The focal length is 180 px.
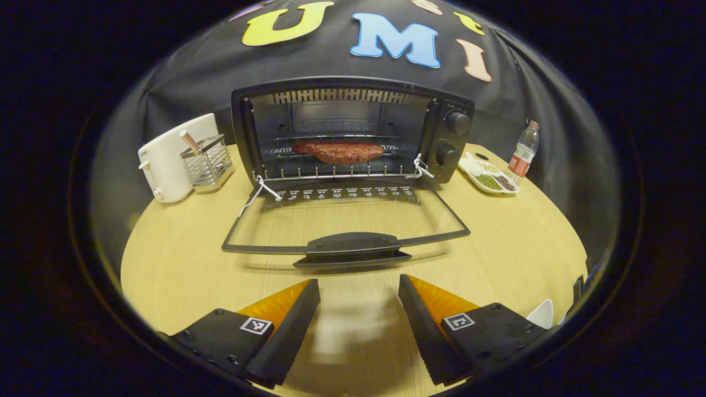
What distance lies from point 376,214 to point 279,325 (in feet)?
0.690

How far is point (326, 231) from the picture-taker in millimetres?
226

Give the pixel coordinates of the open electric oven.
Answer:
(353, 132)

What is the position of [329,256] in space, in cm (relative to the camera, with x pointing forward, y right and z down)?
(16.1, -2.3, 5.9)

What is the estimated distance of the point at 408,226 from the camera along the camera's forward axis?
0.234 m

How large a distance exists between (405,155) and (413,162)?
0.142ft

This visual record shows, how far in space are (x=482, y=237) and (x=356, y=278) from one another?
0.209m

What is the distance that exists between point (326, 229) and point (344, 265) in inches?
3.10

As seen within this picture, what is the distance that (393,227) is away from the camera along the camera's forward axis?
0.234 meters

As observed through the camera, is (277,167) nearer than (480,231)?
No

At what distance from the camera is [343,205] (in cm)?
27.1

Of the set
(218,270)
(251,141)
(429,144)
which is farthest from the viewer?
(429,144)

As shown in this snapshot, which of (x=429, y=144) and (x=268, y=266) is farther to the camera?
(x=429, y=144)

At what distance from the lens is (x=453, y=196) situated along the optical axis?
0.994 feet

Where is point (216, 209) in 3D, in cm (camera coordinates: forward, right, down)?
(24.6, -24.5, 1.5)

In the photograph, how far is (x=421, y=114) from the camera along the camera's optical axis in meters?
0.231

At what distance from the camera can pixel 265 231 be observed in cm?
21.7

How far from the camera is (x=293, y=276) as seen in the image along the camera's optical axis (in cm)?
17.0
